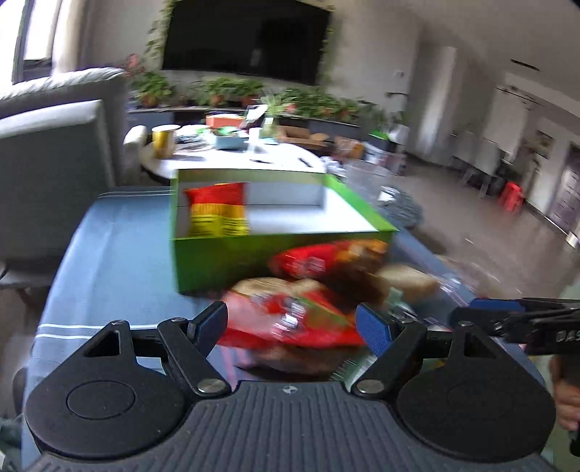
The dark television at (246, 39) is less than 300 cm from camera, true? Yep
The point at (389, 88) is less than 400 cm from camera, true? Yep
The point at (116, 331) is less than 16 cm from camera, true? Yep
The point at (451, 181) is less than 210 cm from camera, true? Nope
